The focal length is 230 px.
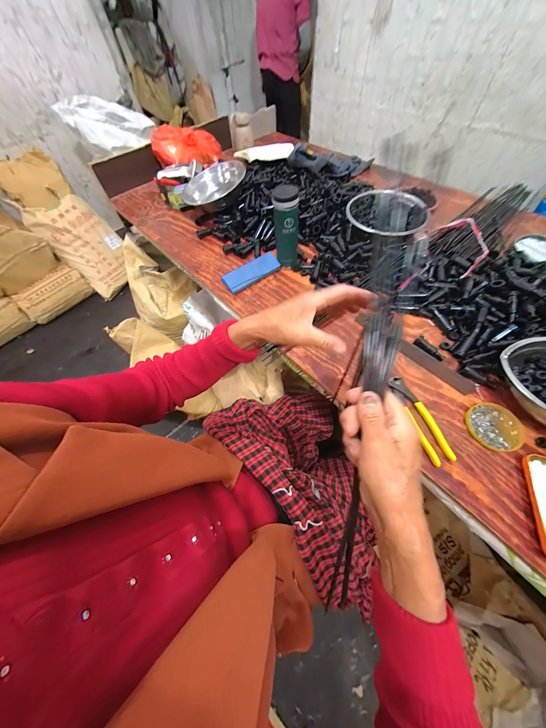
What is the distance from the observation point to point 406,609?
18.3cm

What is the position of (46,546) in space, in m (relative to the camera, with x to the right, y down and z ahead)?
(-0.133, 0.107, 0.135)

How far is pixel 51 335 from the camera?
1848 mm

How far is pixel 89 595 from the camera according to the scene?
0.449 ft

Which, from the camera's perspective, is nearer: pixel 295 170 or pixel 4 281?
pixel 295 170

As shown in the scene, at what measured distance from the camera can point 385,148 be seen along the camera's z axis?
1559 millimetres

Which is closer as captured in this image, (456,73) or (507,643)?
(507,643)

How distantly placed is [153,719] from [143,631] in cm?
4.8

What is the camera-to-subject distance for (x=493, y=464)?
388 millimetres

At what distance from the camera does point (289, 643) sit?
328 millimetres

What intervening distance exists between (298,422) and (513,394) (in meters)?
0.43

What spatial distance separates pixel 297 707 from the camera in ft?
2.38

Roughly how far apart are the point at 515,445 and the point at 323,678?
1.00 meters

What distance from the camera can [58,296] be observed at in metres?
1.78

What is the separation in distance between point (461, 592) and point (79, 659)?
1188mm

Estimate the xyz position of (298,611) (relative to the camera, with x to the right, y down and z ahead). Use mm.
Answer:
(39, 373, 346)

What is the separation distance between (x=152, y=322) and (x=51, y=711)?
1302 mm

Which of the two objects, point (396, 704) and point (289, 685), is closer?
point (396, 704)

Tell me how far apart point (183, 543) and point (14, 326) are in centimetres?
241.3

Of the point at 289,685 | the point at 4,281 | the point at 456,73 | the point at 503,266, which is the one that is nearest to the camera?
the point at 503,266

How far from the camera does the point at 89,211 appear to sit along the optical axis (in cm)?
183.4

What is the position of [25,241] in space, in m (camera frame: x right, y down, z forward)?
(-1.622, -0.802, 1.507)

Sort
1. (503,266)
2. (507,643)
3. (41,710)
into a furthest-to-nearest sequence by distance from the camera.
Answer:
(507,643)
(503,266)
(41,710)
